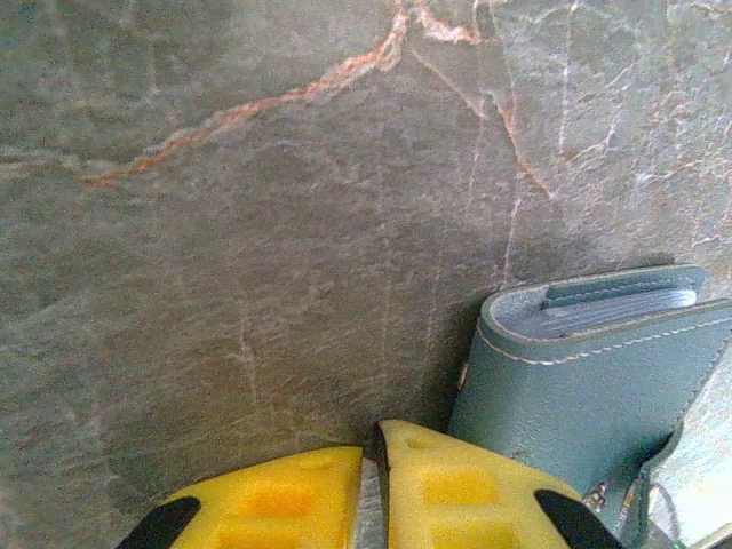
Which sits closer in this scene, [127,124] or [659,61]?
[127,124]

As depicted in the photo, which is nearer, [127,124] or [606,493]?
[127,124]

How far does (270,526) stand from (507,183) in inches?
2.50

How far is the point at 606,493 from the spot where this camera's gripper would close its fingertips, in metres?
0.063

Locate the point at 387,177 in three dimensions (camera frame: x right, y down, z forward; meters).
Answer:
(0.004, -0.014, 0.065)

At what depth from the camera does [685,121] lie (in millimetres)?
92

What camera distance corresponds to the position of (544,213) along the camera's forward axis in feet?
0.277

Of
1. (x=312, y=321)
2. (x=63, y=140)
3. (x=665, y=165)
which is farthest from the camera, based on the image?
(x=665, y=165)

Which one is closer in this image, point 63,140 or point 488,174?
point 63,140

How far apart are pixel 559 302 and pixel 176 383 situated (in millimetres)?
73

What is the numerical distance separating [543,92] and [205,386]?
0.069 meters

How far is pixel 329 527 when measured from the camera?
0.204 feet

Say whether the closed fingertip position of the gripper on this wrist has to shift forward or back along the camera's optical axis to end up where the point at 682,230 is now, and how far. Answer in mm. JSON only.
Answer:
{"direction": "forward", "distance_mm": 18}

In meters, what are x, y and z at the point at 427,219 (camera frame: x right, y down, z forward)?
(0.011, -0.009, 0.071)

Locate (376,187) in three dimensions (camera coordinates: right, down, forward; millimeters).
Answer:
(2, -13, 64)

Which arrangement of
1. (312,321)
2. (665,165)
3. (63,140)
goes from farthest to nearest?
(665,165) → (312,321) → (63,140)

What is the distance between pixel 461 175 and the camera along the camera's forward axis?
7.1 cm

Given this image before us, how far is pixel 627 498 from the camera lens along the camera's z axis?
0.110 m

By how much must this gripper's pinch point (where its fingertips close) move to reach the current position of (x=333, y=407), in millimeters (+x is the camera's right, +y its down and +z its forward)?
(-6, -11, -12)

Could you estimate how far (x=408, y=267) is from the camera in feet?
0.243

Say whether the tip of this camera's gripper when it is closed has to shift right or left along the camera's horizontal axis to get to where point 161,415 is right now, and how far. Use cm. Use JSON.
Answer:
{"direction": "left", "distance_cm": 3.0}

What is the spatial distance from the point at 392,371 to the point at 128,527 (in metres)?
0.051

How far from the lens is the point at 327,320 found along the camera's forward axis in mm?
71

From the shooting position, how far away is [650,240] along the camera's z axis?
107 mm

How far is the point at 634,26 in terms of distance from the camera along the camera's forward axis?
74 millimetres

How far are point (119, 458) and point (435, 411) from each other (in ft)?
0.198

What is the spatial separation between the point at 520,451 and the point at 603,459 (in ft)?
0.104
